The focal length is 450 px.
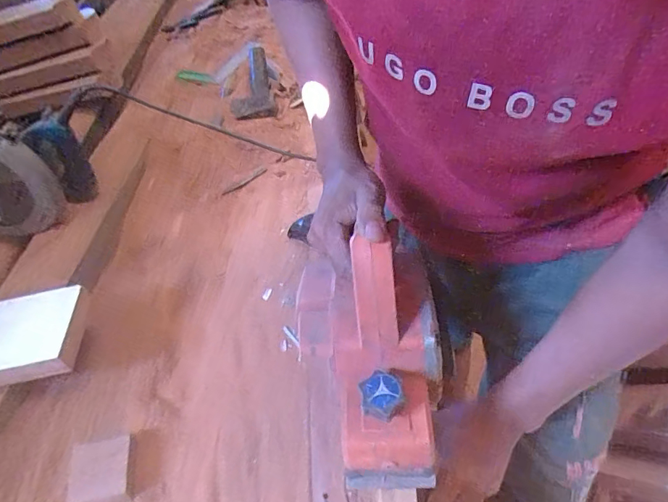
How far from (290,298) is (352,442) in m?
0.39

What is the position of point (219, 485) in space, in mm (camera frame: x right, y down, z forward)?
(-140, 286, 553)

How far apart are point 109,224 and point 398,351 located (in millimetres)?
702

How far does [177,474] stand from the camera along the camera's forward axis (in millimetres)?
568

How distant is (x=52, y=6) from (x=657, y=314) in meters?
1.39

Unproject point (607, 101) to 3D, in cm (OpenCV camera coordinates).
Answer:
(14.1, -7.7, 23.4)

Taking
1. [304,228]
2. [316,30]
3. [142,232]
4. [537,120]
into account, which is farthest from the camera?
[142,232]

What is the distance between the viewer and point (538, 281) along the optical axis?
1.691 feet

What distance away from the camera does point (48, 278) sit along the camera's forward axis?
2.435 ft

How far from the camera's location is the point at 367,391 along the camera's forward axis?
0.36 metres

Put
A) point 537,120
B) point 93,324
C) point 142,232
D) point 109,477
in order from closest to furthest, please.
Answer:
point 537,120 < point 109,477 < point 93,324 < point 142,232

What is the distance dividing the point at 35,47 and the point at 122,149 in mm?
382

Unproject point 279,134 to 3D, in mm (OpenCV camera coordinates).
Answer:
(-132, -281, 1096)

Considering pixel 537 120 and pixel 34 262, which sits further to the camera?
pixel 34 262

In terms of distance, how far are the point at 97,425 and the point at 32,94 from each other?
77.6 cm

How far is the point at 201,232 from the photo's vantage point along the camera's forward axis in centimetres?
90.9

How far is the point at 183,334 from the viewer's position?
728mm

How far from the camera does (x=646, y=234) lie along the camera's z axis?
1.156ft

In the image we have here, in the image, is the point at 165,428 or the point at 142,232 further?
the point at 142,232

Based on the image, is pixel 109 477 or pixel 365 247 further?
pixel 109 477

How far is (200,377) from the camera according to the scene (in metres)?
0.67

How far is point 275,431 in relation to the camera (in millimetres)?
583

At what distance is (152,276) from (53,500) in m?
0.37
